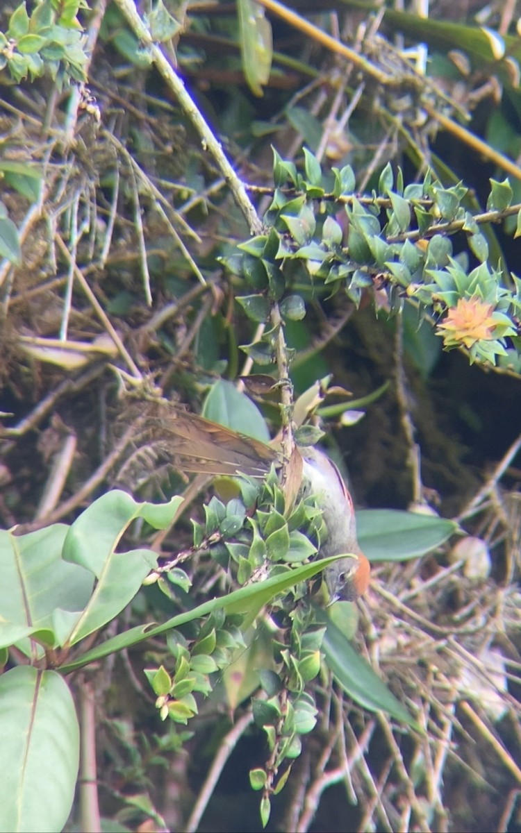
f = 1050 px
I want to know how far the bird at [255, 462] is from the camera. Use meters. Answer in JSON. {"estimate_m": 0.601}
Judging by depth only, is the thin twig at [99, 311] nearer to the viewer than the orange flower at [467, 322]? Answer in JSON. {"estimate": false}
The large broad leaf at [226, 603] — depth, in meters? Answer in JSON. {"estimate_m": 0.492}
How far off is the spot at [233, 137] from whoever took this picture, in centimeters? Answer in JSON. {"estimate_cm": 79.0}
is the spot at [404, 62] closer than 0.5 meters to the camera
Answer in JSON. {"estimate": false}
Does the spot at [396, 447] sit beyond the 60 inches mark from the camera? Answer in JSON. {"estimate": false}
